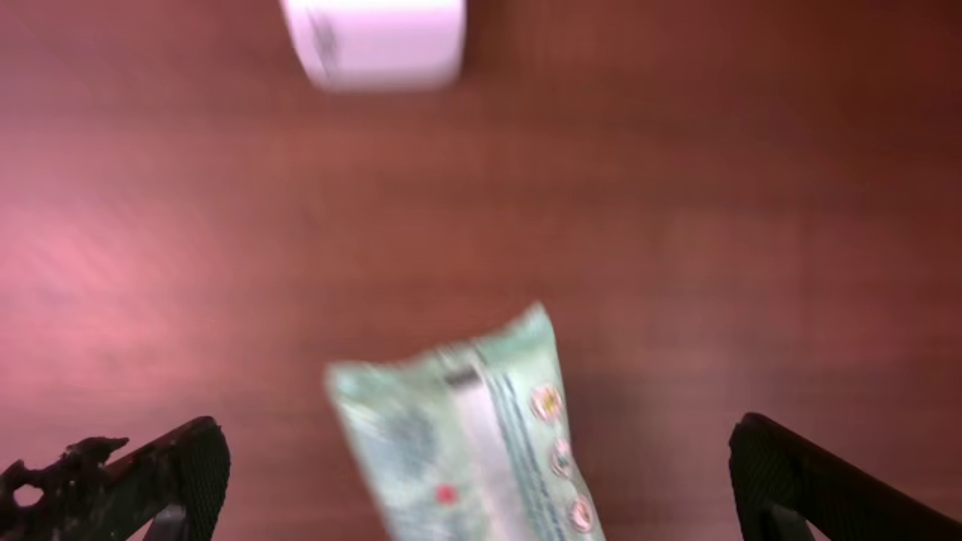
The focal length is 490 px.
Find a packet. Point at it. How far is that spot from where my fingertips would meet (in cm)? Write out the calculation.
Where the fingertips would meet: at (477, 445), depth ≈ 9.5 cm
Packet: at (453, 415), depth ≈ 16.7 cm
Forward = object depth - fingertip depth = 16.7 - 9.5 = 7.2 cm
Right of the fingertips ≈ -0.9 cm
Down from the fingertips ≈ 1.5 cm
Straight-line distance = √(forward² + right² + down²) = √(7.2² + (-0.9)² + 1.5²) = 7.4 cm
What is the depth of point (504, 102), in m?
0.306
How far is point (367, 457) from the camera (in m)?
0.167
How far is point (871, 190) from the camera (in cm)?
33.7
